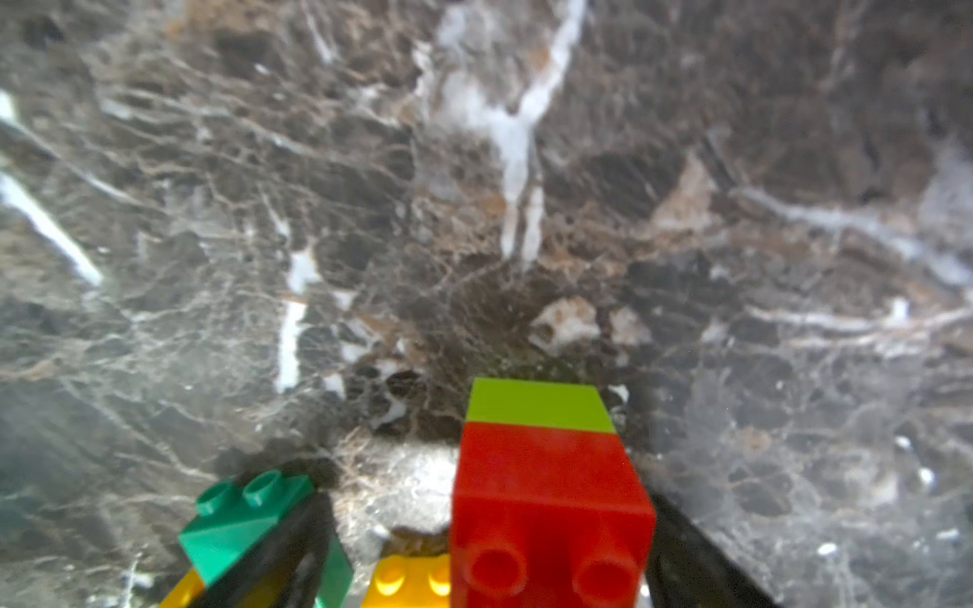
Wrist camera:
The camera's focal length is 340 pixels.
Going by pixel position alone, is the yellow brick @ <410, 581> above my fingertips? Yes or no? No.
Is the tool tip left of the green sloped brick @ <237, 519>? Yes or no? no
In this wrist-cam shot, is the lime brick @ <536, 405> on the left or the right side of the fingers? Easy: right.
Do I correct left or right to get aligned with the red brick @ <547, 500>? The answer is right.
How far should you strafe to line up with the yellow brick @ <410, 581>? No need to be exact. Should be 2 centimeters to the left.
